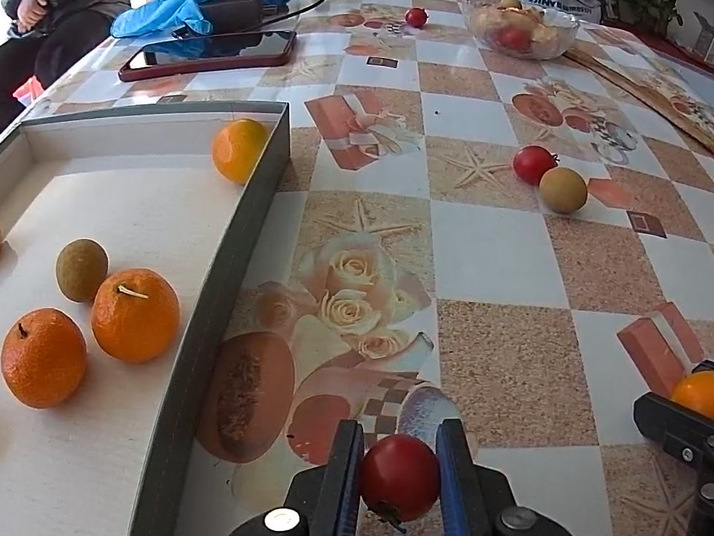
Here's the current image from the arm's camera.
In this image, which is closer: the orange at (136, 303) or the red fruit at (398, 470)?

red fruit

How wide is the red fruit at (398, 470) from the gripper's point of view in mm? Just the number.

21

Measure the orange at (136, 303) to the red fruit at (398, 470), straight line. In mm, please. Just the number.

104

